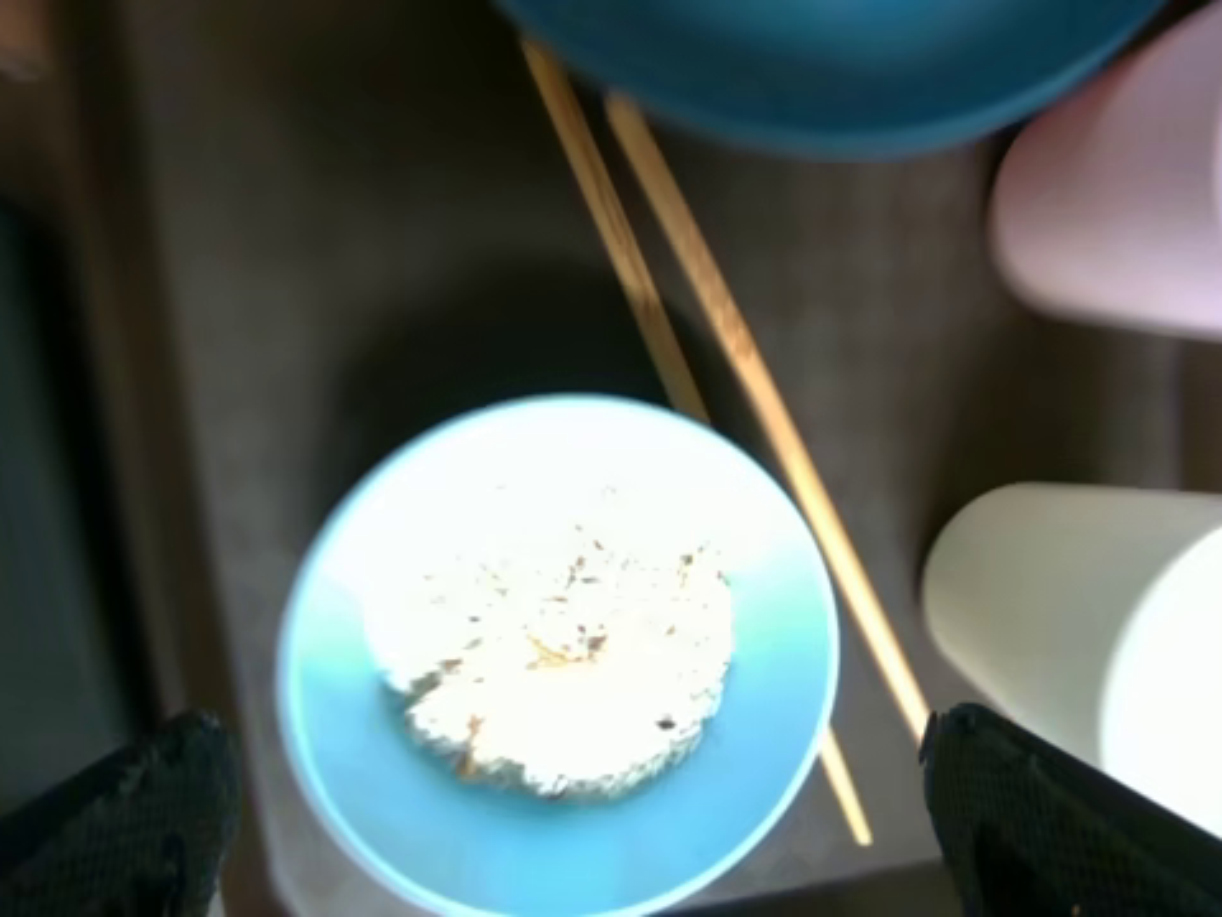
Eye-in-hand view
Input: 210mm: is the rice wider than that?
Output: No.
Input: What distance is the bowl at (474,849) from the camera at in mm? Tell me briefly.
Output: I'd say 196mm.
